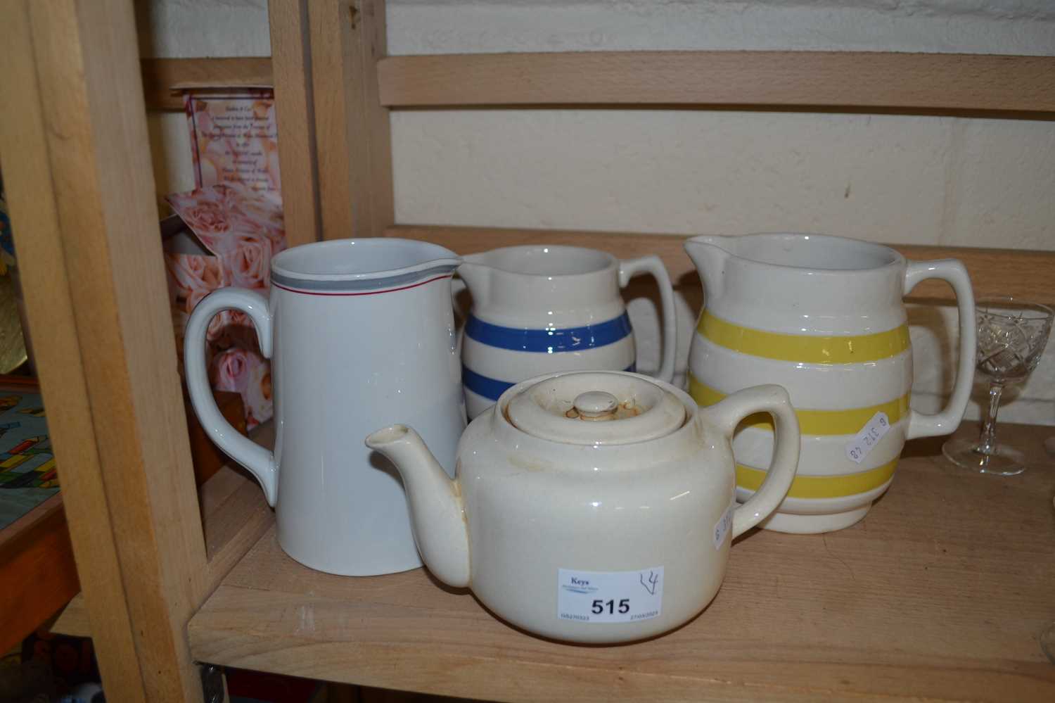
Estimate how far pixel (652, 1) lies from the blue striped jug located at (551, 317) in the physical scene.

262mm.

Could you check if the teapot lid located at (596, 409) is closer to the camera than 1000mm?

Yes.

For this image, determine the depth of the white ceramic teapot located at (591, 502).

578mm.

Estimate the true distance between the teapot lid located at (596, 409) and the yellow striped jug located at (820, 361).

153mm.

